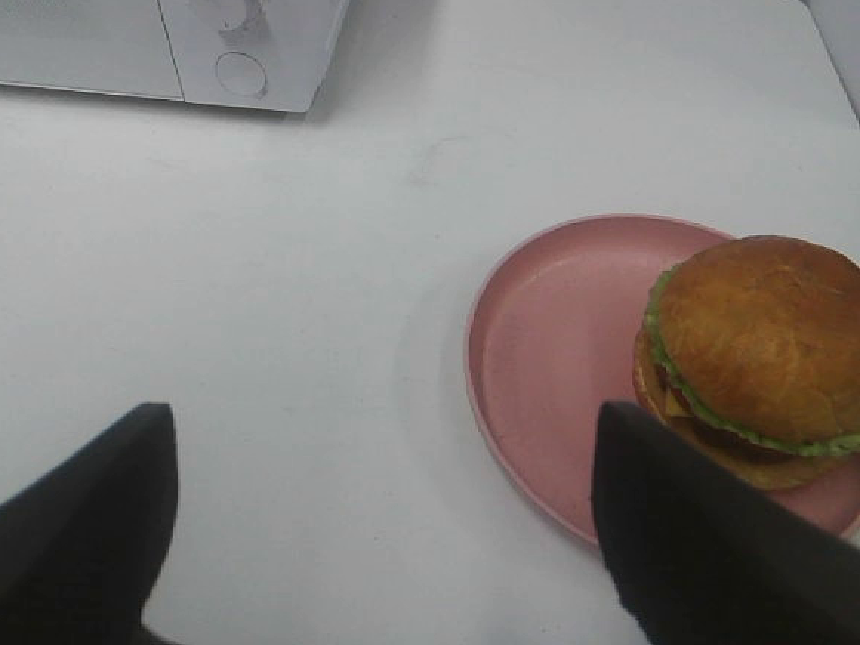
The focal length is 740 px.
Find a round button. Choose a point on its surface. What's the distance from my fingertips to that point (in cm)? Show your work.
Where the fingertips would meet: at (387, 453), depth ≈ 12.0 cm
Round button: at (240, 74), depth ≈ 50.9 cm
Ahead = object depth - fingertip depth = 50.9 - 12.0 = 38.9 cm
Right of the fingertips ≈ -10.0 cm
Down from the fingertips ≈ -16.0 cm
Straight-line distance = √(ahead² + right² + down²) = √(38.9² + (-10.0)² + (-16.0)²) = 43.2 cm
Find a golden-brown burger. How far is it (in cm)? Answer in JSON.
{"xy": [746, 355], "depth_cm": 30.9}
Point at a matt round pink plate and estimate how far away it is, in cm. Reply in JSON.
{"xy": [558, 311], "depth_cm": 42.0}
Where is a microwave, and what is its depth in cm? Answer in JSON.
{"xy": [210, 19], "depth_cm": 45.9}
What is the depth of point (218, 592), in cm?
33.7
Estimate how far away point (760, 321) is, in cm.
31.0
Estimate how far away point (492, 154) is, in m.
0.522
